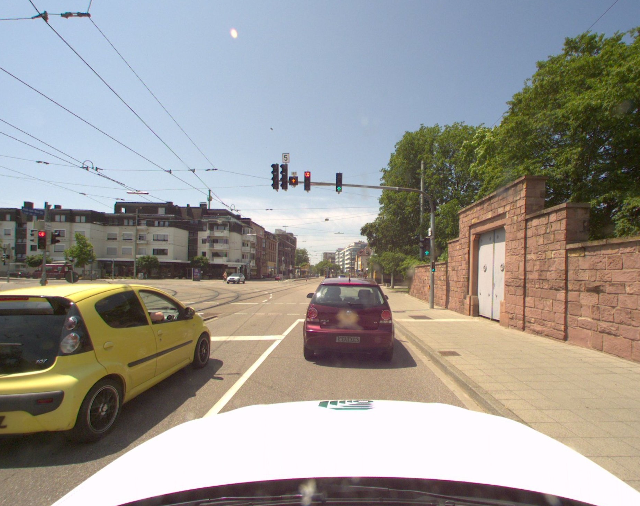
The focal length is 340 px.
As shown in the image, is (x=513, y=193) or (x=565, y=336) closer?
(x=565, y=336)

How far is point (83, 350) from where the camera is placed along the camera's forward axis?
3166 mm

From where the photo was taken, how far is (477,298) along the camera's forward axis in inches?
454

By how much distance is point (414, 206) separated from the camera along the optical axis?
25.0 metres

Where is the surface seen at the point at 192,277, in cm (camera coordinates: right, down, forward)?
(-2284, 441, 6222)

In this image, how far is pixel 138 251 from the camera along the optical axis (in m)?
68.2

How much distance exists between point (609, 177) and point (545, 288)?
8789 millimetres

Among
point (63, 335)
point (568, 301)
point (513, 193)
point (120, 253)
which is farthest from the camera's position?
point (120, 253)

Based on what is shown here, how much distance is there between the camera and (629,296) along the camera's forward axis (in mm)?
5028

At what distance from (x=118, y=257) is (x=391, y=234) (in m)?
60.5

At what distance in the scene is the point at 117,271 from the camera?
222 ft

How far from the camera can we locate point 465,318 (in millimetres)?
10741

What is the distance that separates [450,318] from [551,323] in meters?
4.08

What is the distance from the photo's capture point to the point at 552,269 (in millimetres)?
6969

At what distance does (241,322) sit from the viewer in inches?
415

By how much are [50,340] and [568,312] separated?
8.18 meters

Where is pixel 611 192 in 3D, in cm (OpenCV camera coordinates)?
(1067, -220, 1173)

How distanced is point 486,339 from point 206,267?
66638mm

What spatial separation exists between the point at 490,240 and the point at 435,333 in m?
4.55

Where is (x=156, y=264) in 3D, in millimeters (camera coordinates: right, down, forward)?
(-29534, 2111, 63430)

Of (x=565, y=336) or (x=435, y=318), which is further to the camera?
(x=435, y=318)

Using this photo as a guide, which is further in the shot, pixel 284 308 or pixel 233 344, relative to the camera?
pixel 284 308

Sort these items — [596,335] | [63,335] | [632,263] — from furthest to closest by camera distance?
1. [596,335]
2. [632,263]
3. [63,335]
